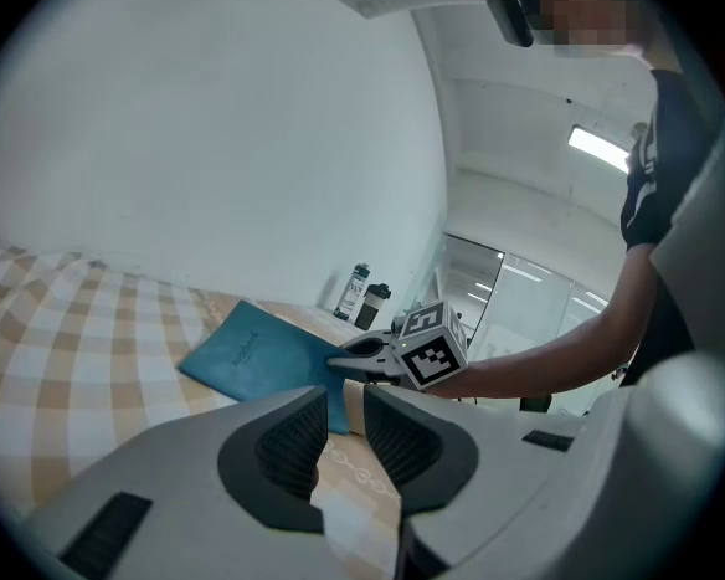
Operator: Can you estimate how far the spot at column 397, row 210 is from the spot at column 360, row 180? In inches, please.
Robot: They're about 18.4 in apart.
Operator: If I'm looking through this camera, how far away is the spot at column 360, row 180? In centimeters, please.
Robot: Roughly 71.8 cm from the viewpoint.
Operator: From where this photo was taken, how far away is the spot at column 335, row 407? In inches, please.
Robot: The spot at column 335, row 407 sits about 9.5 in away.
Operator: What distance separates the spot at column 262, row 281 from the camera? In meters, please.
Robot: Close to 0.516 m.
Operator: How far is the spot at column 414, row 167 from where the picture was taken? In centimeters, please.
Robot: It's 108.9 cm away.
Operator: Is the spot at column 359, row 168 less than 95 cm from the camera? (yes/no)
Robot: yes
